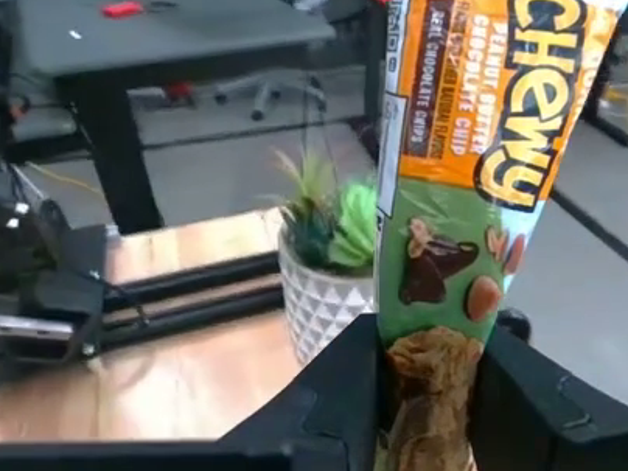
(1) What's the camera's distance to the spot at (x=132, y=422)? Roughly is fine.
Solution: Along the camera's viewing axis, the spot at (x=132, y=422) is 17 inches out.
(2) Depth estimate for the spot at (x=33, y=20), please. Roughly is fine.
Solution: The z-distance from the camera to the spot at (x=33, y=20) is 38 inches.
(3) Which is nearest the camera out of the spot at (x=586, y=364) and the spot at (x=143, y=207)?
Solution: Of the spot at (x=143, y=207) and the spot at (x=586, y=364), the one nearer the lens is the spot at (x=143, y=207).
(4) If I'm looking through this camera, how far away is the spot at (x=187, y=81)? Roughly is fine.
Solution: From the lens, the spot at (x=187, y=81) is about 32 inches away.
(5) Need depth of the spot at (x=289, y=30) from the camera. Roughly is fine.
Solution: From the viewpoint of this photo, the spot at (x=289, y=30) is 35 inches away.
(6) Let me know whether the spot at (x=555, y=92) is farther from the camera than 4 inches. Answer yes or no.
Solution: No
